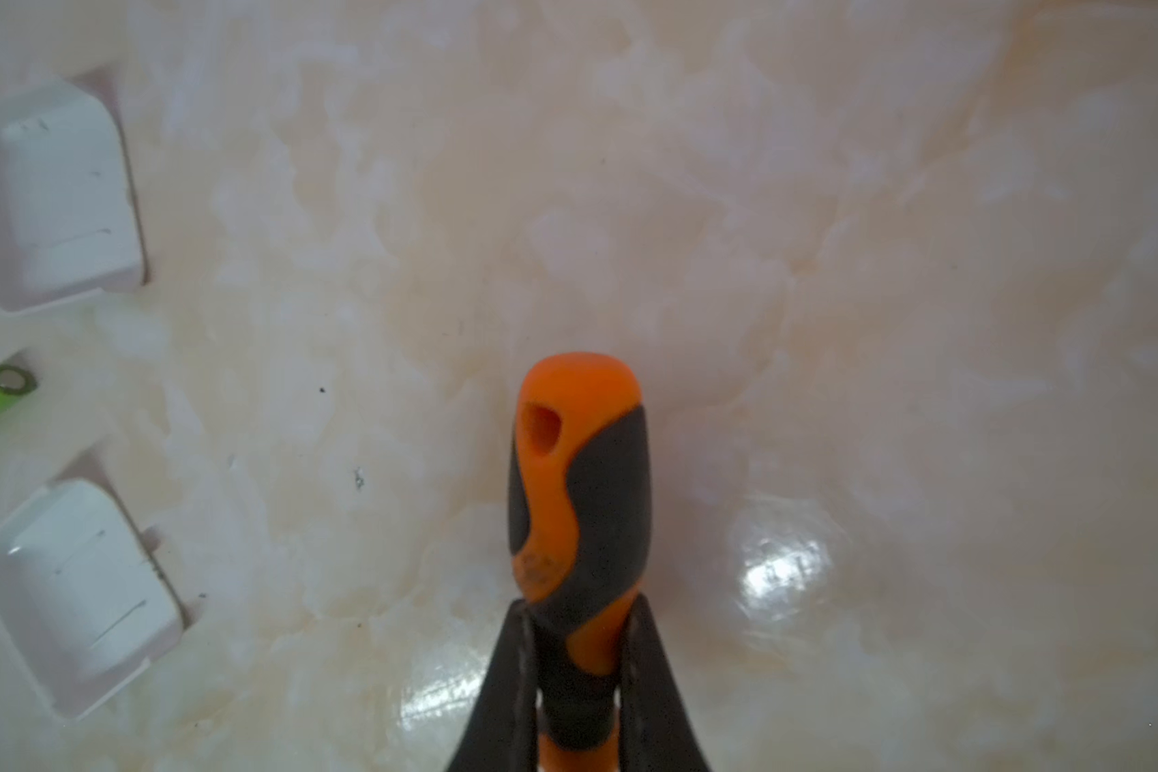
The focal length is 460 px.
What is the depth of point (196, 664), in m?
0.133
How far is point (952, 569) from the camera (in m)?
0.105
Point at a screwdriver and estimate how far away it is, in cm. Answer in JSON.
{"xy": [577, 477], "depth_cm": 7.0}
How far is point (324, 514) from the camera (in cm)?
12.6
